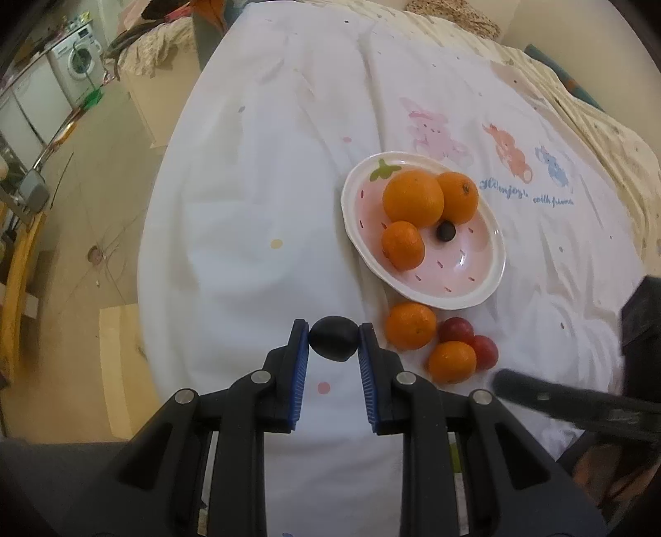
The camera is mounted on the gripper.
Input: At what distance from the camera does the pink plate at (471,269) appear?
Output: About 25.2 cm.
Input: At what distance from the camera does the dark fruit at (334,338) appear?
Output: About 10.9 cm.
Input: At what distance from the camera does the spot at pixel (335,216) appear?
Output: About 23.6 cm.
